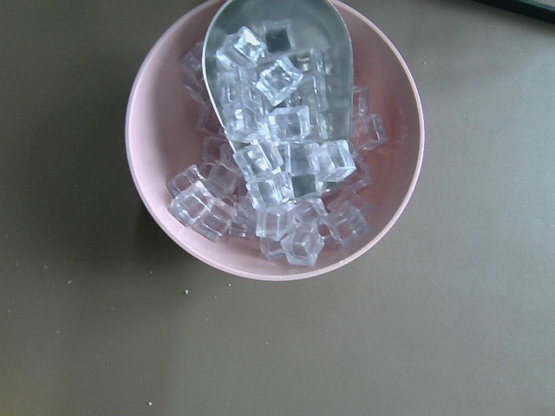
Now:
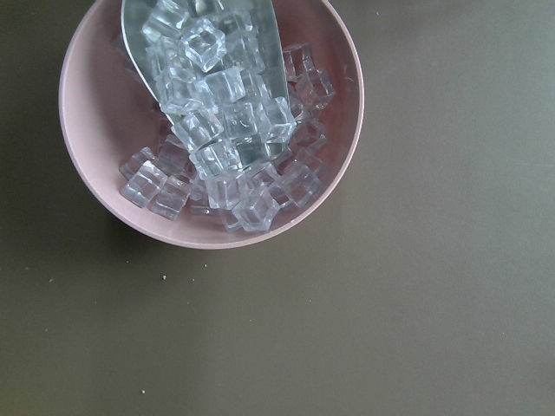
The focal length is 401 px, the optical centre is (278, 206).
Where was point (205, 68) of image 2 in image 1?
[274, 102]
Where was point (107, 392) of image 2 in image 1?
[115, 400]
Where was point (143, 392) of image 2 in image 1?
[150, 404]
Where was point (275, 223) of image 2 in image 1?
[320, 259]
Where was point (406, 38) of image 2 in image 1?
[447, 90]
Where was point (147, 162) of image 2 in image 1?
[198, 182]
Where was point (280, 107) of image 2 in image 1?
[340, 149]
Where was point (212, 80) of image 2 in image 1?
[282, 115]
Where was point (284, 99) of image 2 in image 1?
[345, 142]
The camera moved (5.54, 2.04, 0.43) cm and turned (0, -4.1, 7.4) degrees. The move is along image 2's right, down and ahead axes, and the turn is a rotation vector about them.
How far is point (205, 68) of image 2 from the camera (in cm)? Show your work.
Same point in image 1: (274, 102)
Lens distortion: small
With the camera's turn undone = (274, 102) rotated by (0, 4.1, -7.4) degrees = (289, 101)
Parallax in x = 289 - 205 = 84 px
Pixels from centre = 289 - 278 = 11 px
Depth = (focal length * move right - pixels from centre * move ahead) / parallax = (401 * 5.54 - 11 * 0.43) / 84 = (2221.54 - 4.73) / 84 = 2216.81 / 84 = 26.4 cm
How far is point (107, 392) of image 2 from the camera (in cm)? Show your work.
Same point in image 1: (115, 400)
Lens distortion: small
With the camera's turn undone = (115, 400) rotated by (0, 4.1, -7.4) degrees = (173, 413)
Parallax in x = 173 - 107 = 66 px
Pixels from centre = 173 - 278 = -105 px
Depth = (focal length * move right - pixels from centre * move ahead) / parallax = (401 * 5.54 - (-105) * 0.43) / 66 = (2221.54 - (-45.15)) / 66 = 2266.69 / 66 = 34.3 cm
